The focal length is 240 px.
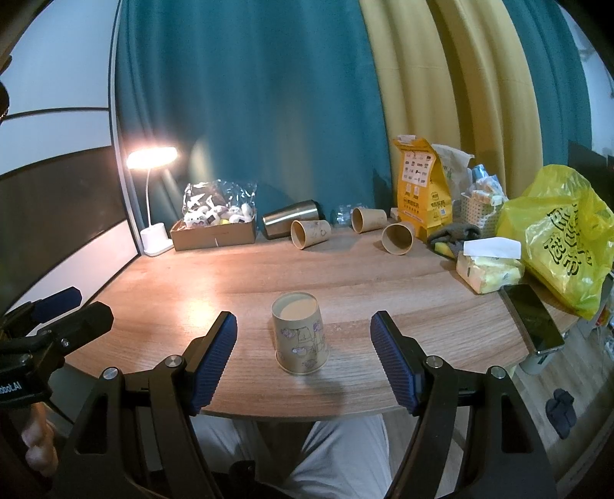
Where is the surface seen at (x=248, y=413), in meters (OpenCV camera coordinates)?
(-0.060, 0.178, 0.211)

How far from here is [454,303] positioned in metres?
0.327

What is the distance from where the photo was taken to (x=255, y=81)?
1.774ft

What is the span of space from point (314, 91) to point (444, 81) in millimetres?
415

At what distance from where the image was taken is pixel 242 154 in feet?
2.110

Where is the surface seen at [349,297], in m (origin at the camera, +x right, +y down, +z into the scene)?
(0.078, 0.078, 0.389)

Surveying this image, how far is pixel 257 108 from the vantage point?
0.580 meters

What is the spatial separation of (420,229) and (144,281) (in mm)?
705

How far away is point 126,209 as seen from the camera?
22.81 inches

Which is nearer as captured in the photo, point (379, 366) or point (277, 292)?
point (379, 366)

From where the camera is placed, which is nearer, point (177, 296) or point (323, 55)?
point (177, 296)

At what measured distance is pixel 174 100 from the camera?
1.737ft

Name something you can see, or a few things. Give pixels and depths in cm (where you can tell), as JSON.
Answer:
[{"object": "patterned paper cup", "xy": [301, 334], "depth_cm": 24.2}, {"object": "wooden table", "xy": [238, 276], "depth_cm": 48.6}, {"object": "lit lamp", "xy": [154, 161], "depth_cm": 54.4}, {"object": "yellow bag", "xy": [558, 238]}, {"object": "phone", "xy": [533, 319]}, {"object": "steel tumbler", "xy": [287, 222], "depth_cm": 63.9}]

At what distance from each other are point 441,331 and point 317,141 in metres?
0.580

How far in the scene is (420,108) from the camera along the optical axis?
0.548m

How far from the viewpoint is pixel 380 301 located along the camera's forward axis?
36.9 centimetres

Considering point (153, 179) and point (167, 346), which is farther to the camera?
point (153, 179)

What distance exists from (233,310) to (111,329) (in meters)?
0.265
